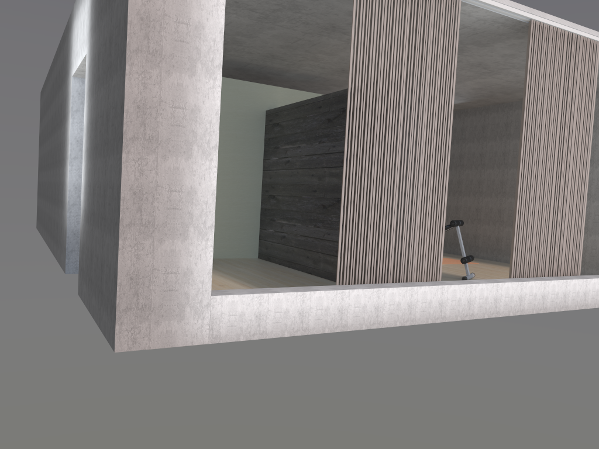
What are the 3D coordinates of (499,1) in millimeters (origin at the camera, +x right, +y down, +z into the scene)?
(1787, -1997, 4641)

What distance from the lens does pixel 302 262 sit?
21.2 feet

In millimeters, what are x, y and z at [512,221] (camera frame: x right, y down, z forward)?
(3624, -55, 8841)

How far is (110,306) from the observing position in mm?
3170

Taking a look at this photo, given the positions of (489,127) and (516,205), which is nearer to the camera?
(516,205)

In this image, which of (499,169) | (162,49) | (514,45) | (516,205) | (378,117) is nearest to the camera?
(162,49)

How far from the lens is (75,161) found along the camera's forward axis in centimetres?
554

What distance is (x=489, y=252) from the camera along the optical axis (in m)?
9.24

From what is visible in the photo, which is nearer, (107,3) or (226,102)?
(107,3)

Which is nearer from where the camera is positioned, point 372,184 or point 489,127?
point 372,184

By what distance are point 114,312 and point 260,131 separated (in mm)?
4819

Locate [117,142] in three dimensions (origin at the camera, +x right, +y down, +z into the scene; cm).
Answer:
(-109, -49, 310)

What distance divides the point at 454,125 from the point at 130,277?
836 cm

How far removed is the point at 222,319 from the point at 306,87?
609 cm

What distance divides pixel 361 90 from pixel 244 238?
386 centimetres

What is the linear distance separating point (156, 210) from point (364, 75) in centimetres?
195

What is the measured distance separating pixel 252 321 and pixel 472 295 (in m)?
2.07

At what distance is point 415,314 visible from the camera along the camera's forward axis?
4172 millimetres

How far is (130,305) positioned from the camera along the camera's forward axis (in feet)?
10.0

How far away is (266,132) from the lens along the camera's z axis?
745 cm

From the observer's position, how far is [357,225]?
13.4ft

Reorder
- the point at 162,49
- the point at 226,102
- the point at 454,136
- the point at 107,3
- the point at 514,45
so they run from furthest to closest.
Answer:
the point at 454,136
the point at 226,102
the point at 514,45
the point at 107,3
the point at 162,49

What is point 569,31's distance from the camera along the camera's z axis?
5.17 m
